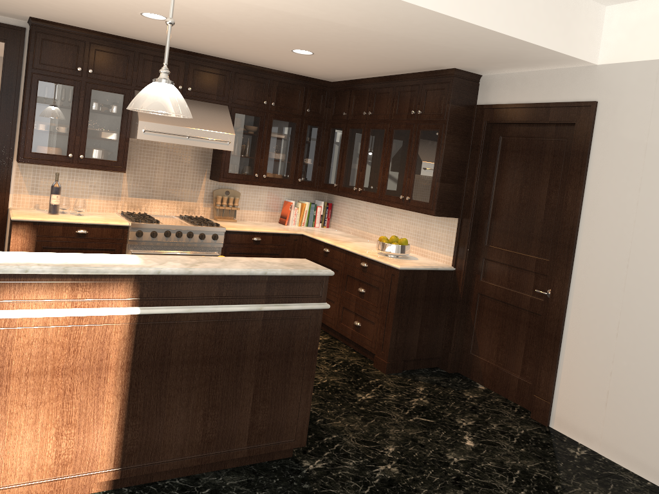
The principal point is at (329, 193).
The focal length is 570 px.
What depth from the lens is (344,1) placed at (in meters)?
3.22

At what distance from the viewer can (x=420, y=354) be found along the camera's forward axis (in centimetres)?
491

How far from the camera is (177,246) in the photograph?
5.40 m

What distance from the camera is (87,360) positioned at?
2514 mm

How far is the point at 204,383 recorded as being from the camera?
281 cm

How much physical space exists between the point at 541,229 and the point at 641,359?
1157 millimetres

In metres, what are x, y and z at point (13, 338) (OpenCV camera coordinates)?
(-1.31, 0.60, 2.35)

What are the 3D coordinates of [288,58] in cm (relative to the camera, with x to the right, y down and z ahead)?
(-38, -125, 527)

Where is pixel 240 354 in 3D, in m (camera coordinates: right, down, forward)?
(-0.45, 0.82, 2.90)

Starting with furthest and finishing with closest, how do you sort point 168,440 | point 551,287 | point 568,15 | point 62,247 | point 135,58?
1. point 135,58
2. point 62,247
3. point 551,287
4. point 568,15
5. point 168,440

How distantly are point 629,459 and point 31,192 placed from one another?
5.23m

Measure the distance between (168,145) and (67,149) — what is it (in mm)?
1034

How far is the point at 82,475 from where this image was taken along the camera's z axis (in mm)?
2549

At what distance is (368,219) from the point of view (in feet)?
20.2

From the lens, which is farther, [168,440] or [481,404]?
[481,404]

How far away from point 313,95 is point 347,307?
243 cm

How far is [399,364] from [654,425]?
6.27ft

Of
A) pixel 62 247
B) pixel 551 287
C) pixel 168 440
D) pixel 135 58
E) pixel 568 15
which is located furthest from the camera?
pixel 135 58

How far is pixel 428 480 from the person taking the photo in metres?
3.15

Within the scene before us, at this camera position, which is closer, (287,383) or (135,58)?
(287,383)

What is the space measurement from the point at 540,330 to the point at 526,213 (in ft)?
2.96

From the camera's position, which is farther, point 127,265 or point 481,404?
point 481,404

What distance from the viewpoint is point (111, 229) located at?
16.7 feet
